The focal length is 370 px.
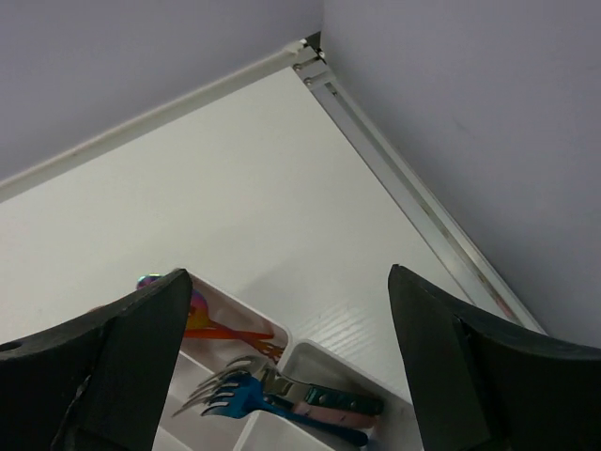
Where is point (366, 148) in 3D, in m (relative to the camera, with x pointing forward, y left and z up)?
(0.459, -0.080, 0.098)

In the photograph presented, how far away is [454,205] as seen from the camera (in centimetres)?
42.8

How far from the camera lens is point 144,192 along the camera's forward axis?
420 mm

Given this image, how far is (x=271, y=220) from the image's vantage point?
406 millimetres

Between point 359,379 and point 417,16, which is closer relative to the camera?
point 359,379

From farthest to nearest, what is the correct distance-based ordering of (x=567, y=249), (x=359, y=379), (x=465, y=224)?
(x=465, y=224) > (x=567, y=249) > (x=359, y=379)

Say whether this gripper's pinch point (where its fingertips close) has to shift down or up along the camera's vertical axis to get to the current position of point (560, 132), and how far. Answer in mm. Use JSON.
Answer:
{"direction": "up", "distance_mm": 92}

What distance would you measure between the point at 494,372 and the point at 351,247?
1.067ft

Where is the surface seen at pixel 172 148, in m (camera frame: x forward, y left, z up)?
(0.443, 0.156, 0.095)

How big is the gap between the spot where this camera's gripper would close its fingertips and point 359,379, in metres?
0.122

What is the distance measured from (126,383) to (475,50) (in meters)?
0.343

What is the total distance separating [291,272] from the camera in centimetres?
38.3

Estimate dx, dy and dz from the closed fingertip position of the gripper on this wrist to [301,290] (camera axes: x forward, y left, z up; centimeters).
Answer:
(22.7, -0.5, -4.4)

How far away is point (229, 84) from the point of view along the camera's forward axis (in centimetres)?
48.6

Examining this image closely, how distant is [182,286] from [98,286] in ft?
0.958

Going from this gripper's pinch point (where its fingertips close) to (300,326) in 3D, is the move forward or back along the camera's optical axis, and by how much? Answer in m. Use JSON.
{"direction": "forward", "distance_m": 0.214}

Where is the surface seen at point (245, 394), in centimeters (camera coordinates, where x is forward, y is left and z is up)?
(20.1, 3.1, -9.0)

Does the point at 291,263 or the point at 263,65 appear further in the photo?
the point at 263,65

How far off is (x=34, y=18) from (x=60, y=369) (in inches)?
15.13

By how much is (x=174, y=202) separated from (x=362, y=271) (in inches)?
8.65

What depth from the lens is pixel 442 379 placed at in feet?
0.309

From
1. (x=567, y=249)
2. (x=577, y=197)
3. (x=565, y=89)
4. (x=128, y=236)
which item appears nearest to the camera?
(x=565, y=89)

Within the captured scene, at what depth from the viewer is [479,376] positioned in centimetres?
7.5

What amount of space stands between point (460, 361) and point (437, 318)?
16 millimetres

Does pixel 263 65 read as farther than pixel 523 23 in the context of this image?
Yes

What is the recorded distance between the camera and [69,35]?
0.353m

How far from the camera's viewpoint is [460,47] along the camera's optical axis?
0.320 metres
